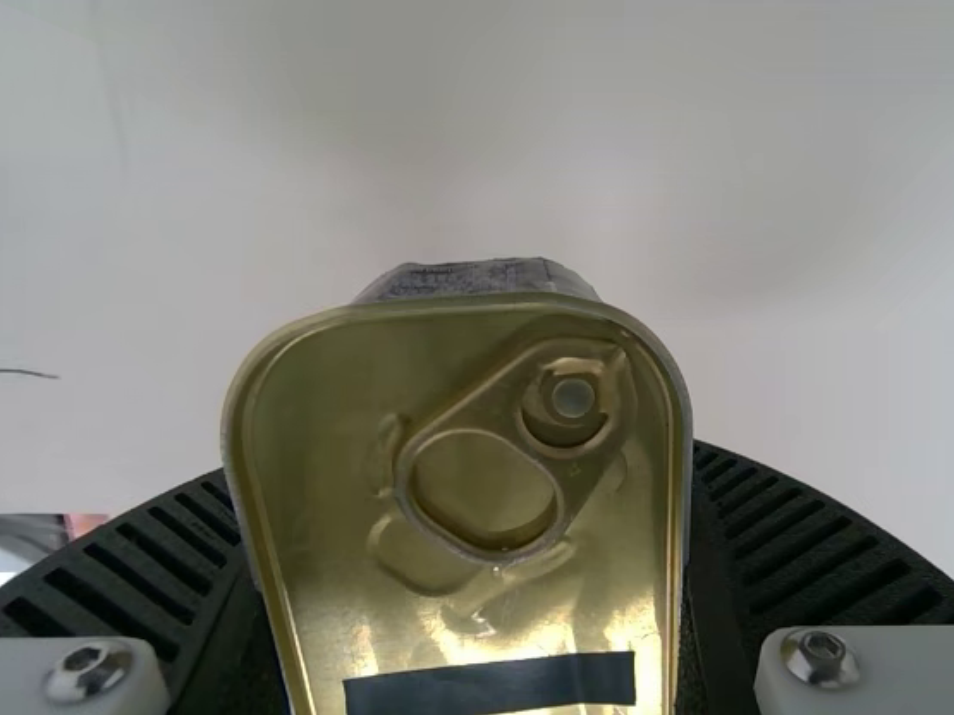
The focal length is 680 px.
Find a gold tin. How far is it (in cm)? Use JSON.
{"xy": [458, 471], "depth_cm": 8.1}
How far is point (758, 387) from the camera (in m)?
0.241
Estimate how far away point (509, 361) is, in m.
0.078
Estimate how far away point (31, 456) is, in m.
0.254
